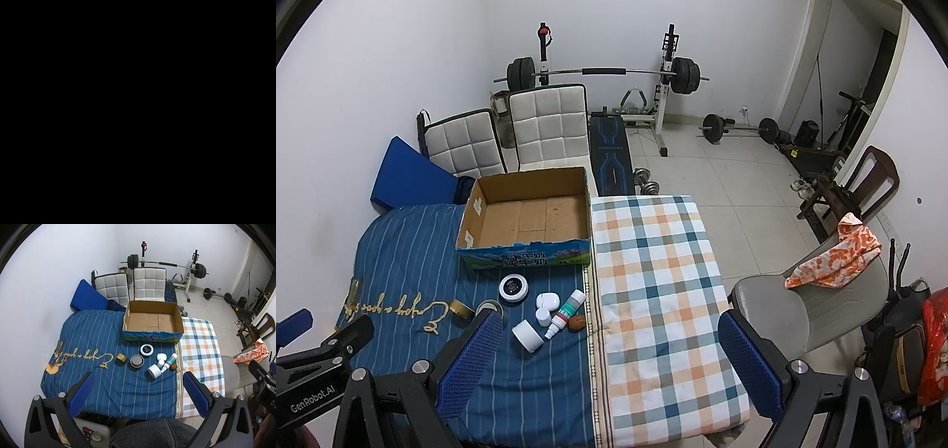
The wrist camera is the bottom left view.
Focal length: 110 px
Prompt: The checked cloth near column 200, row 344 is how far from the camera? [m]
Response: 0.606

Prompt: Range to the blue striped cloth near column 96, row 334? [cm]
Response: 64.9

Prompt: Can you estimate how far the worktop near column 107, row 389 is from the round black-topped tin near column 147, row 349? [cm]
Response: 30.2

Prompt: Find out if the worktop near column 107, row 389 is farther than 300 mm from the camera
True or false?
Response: true

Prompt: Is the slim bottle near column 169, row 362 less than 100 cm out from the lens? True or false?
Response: true

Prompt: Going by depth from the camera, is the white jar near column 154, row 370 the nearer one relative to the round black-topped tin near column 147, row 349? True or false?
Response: true

